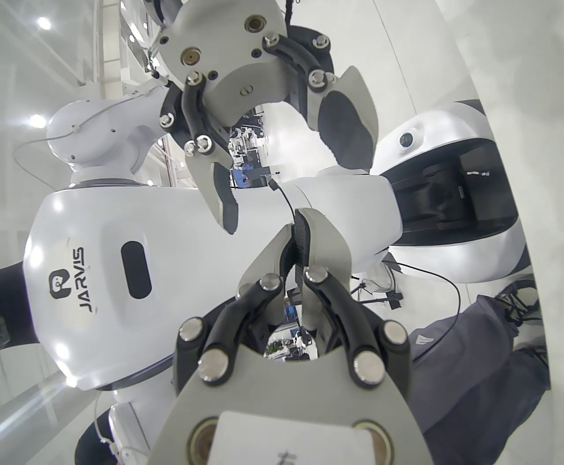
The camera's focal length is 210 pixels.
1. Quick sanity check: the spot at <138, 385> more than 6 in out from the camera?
Yes
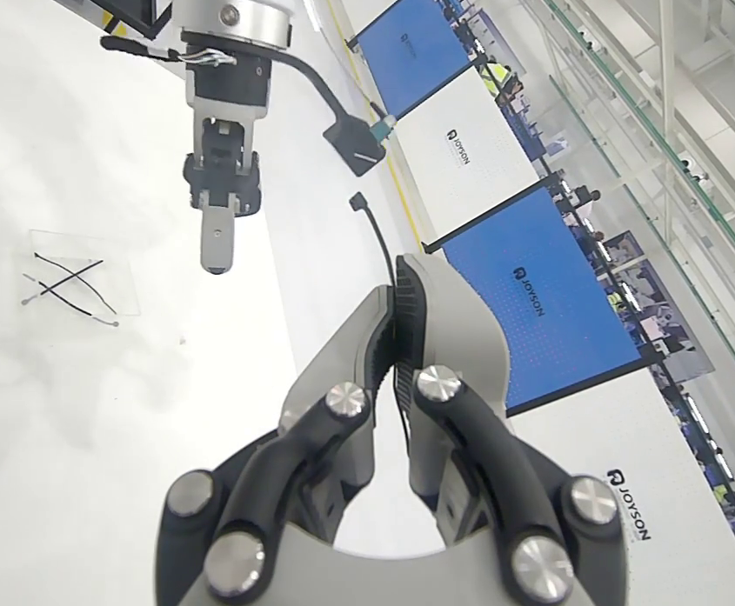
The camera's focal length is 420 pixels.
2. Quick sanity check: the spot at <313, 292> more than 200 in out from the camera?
No
